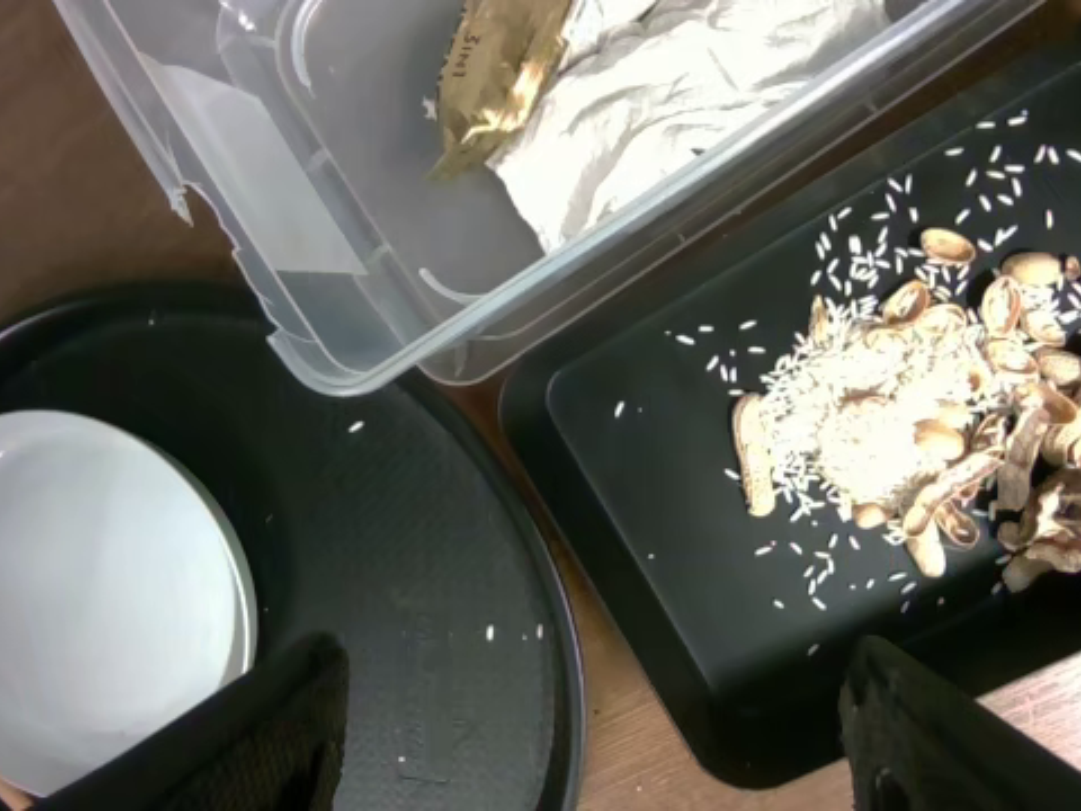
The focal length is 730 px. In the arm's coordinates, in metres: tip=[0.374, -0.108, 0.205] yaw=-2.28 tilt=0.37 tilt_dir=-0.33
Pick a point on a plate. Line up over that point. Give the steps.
Plate: pixel (68, 609)
Where the gripper would land: (665, 447)
Offset right in the image ≈ -0.286 m
Offset up in the image ≈ -0.087 m
Image right, in the arm's axes = (cos(yaw), sin(yaw)) = (cos(-2.28), sin(-2.28)) = (-0.651, -0.759)
Image up, in the arm's axes = (-sin(yaw), cos(yaw)) = (0.759, -0.651)
Move = offset right * image right + offset up * image up = -0.286 * (-0.651, -0.759) + (-0.087) * (0.759, -0.651) = (0.120, 0.274) m
Goal = tip + move = (0.374, -0.108) + (0.120, 0.274) = (0.494, 0.166) m
Distance to move = sqrt(0.120^2 + 0.274^2) = 0.299 m
Lined up before the move (within 0.02 m)? 0.299 >= 0.02, so no
